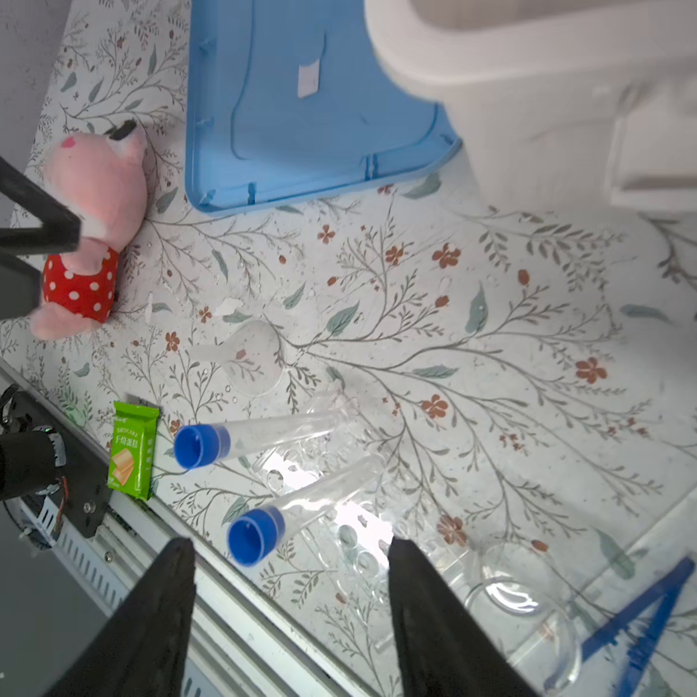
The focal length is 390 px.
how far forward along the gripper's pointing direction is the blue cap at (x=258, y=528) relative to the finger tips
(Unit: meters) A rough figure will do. 0.03 m
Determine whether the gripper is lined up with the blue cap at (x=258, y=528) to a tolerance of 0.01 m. Nope
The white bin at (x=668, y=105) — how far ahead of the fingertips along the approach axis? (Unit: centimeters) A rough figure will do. 6 cm
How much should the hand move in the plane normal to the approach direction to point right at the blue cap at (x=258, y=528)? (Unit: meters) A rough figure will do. Left 0.01 m and down 0.03 m
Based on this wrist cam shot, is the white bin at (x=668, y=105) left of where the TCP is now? Nope
